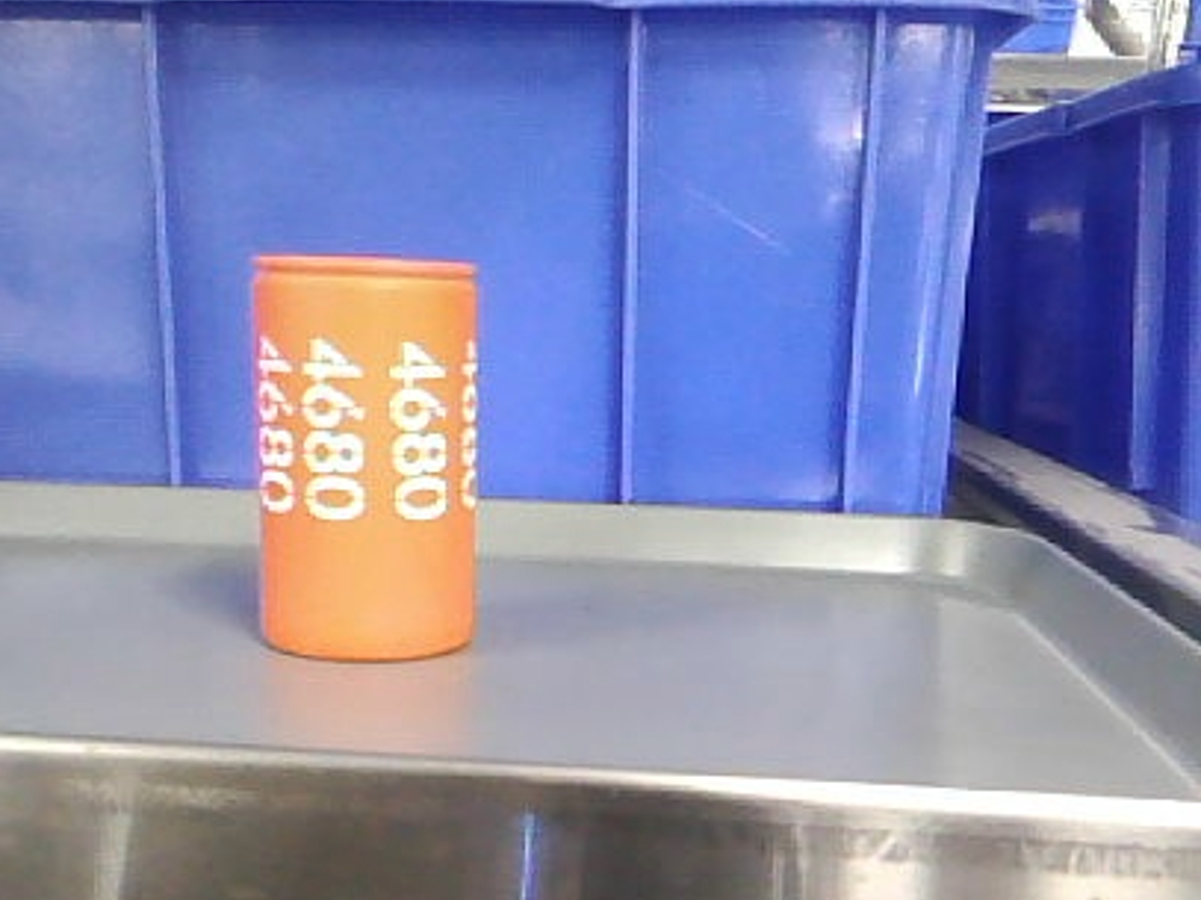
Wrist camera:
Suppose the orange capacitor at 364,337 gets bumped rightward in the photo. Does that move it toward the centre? yes
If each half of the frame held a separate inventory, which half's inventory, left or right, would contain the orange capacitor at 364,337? left
